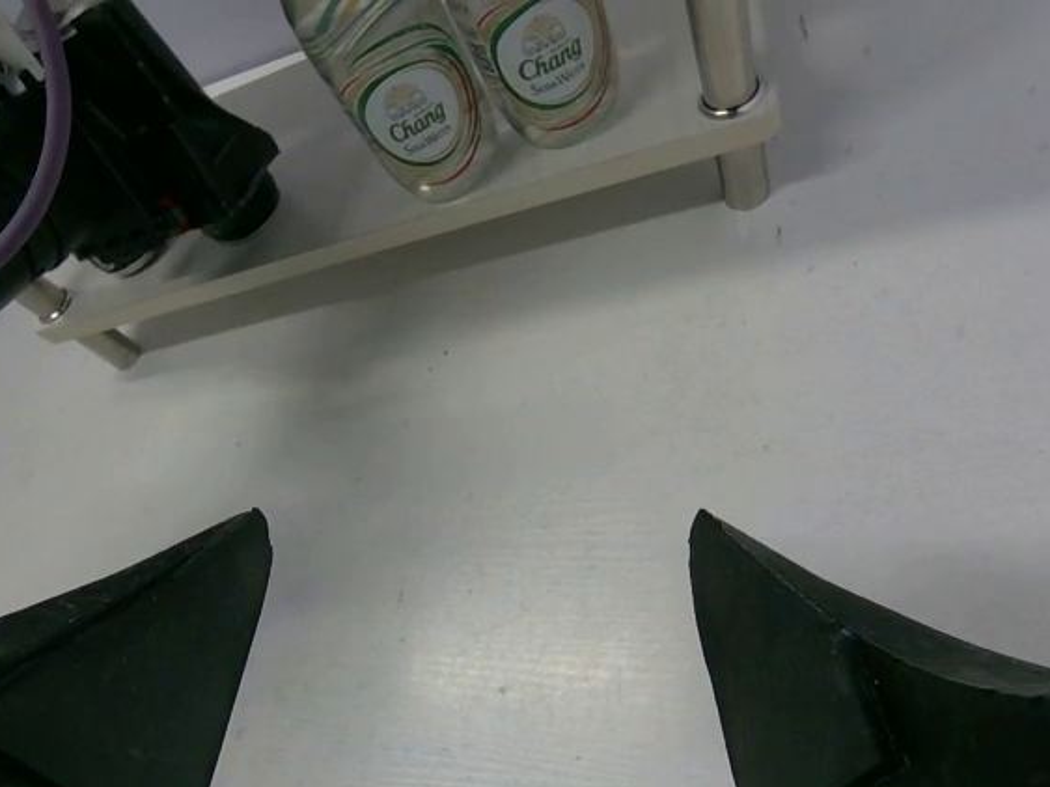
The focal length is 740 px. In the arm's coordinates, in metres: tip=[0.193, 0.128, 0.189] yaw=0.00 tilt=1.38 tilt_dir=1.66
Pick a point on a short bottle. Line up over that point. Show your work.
Short bottle: pixel (388, 56)
Going straight down, the gripper lands at: (675, 685)
Error right in the image ≈ -0.068 m
Error up in the image ≈ 0.244 m
Image right, in the arm's axes = (cos(yaw), sin(yaw)) = (cos(0.00), sin(0.00)) = (1.000, 0.000)
Image up, in the arm's axes = (-sin(yaw), cos(yaw)) = (0.000, 1.000)
Move = error right * image right + error up * image up = -0.068 * (1.000, 0.000) + 0.244 * (0.000, 1.000) = (-0.068, 0.244) m
Goal = tip + move = (0.193, 0.128) + (-0.068, 0.244) = (0.125, 0.372) m
Length of the move = sqrt((-0.068)^2 + 0.244^2) = 0.253 m
Lined up already (within 0.02 m)? 0.253 >= 0.02, so no
